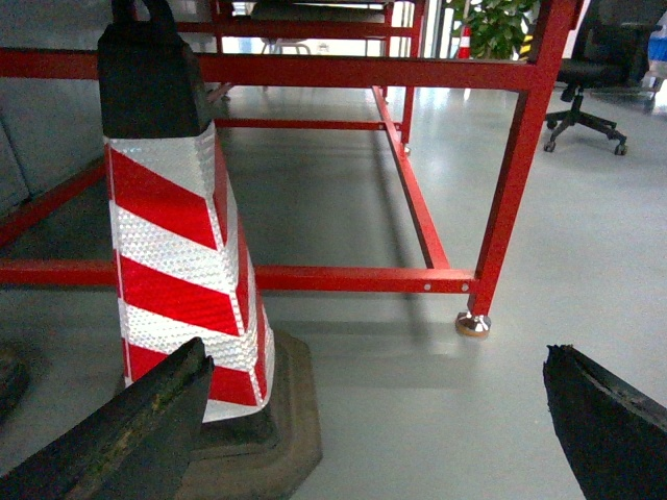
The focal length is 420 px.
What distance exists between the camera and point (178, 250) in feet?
1.649

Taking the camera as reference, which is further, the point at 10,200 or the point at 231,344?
the point at 10,200

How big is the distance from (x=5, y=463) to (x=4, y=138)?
95.4 centimetres

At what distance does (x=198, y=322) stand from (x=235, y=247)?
11.2 centimetres

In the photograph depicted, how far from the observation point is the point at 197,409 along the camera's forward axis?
91 mm

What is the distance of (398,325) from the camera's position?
95.1cm

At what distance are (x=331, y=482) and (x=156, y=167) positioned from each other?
1.686ft

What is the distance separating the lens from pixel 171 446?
0.082m

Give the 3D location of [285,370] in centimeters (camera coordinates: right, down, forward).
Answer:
(-10.7, 21.0, 77.6)

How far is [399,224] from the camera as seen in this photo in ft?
4.575

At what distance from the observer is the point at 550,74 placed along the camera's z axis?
62.9cm

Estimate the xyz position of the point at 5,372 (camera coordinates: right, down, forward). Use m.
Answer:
(-0.597, 0.203, 0.733)

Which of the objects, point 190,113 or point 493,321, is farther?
point 493,321

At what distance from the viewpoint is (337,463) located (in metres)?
0.658

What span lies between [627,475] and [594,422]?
10 mm

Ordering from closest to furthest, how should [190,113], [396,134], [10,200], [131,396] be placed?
[131,396]
[190,113]
[10,200]
[396,134]

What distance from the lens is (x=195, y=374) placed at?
0.091m

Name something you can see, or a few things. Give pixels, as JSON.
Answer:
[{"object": "green plant", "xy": [500, 26]}]
